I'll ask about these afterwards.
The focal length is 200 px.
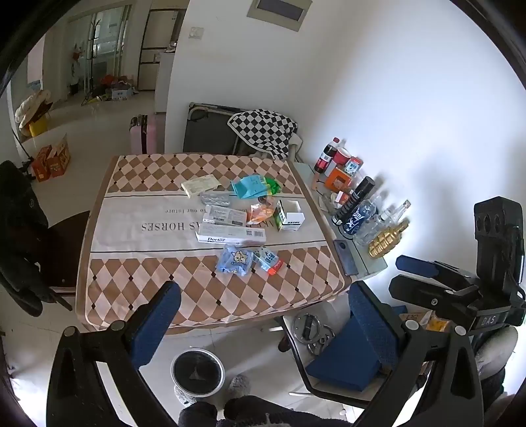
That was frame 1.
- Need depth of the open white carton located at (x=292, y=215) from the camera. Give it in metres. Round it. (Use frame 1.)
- 0.66 meters
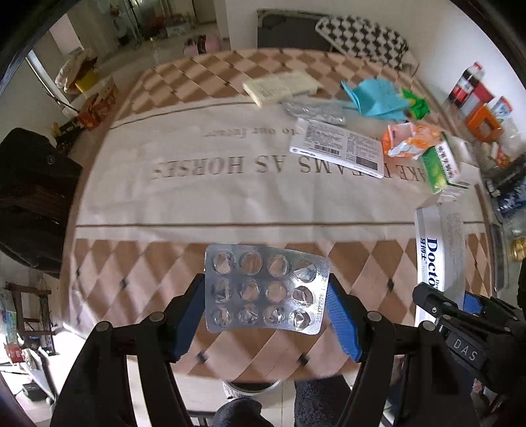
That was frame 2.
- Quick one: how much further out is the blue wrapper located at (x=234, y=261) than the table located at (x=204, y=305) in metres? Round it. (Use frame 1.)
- 0.08 meters
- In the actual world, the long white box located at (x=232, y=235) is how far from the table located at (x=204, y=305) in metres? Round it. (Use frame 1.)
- 0.23 meters
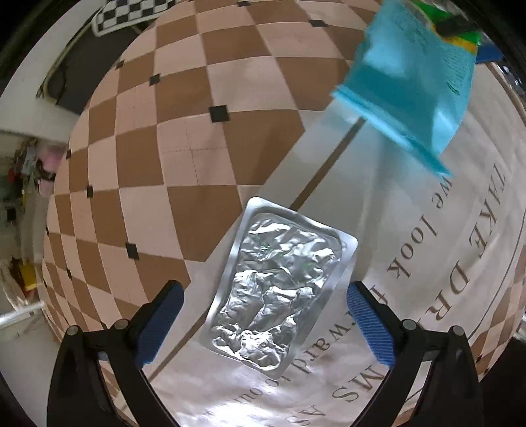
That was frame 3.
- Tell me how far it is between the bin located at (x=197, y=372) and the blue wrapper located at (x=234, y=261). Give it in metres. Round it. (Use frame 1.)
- 0.78 meters
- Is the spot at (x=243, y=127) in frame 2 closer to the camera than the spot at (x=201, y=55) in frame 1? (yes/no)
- yes
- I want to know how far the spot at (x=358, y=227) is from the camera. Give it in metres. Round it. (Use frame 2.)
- 0.25 meters
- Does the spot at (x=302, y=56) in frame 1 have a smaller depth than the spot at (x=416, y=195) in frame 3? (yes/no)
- no
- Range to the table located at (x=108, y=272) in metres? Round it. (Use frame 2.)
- 0.23 meters
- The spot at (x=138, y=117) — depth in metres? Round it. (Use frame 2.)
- 0.33 meters
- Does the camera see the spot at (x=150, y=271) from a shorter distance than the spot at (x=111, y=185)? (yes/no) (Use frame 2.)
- yes
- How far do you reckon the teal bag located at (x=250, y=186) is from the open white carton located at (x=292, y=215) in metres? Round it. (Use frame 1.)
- 0.21 meters
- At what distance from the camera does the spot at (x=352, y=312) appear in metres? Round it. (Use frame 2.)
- 0.08 meters
